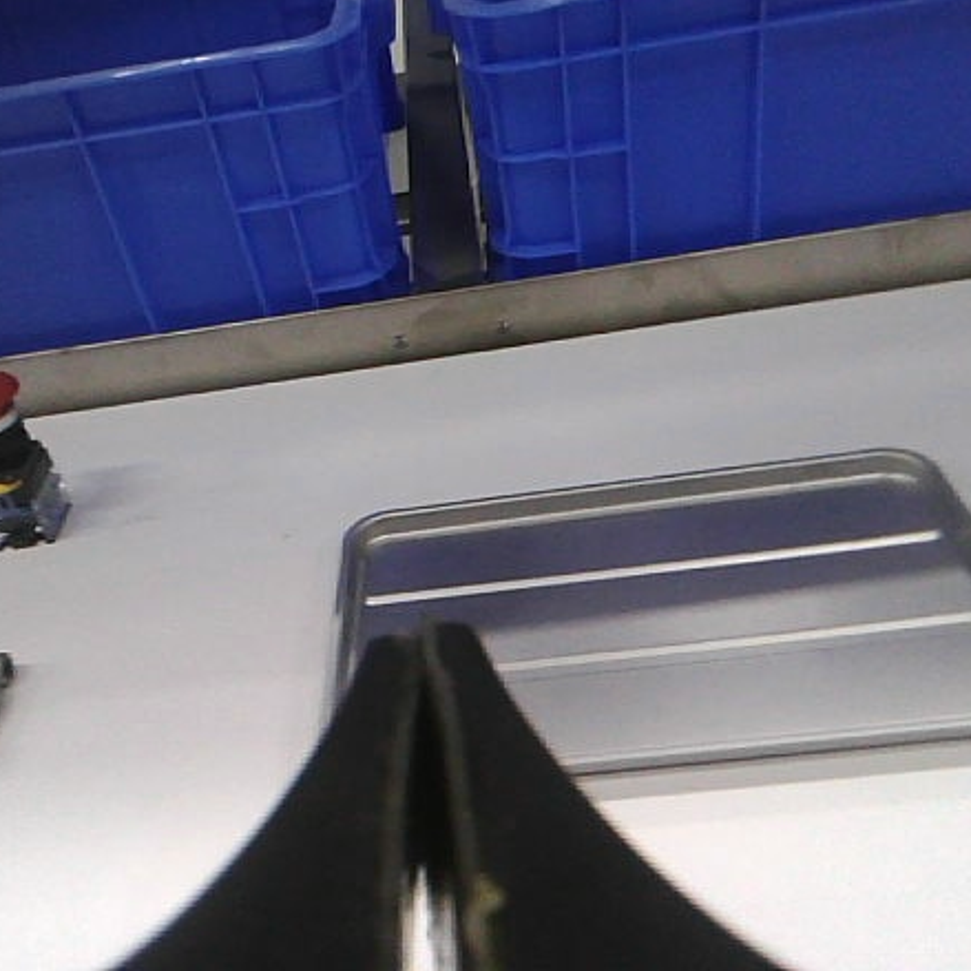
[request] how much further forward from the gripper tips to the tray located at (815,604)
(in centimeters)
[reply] 24.1 centimetres
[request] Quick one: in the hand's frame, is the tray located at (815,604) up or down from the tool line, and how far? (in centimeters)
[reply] down: 12.7 centimetres
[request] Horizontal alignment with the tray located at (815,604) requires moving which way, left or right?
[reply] right
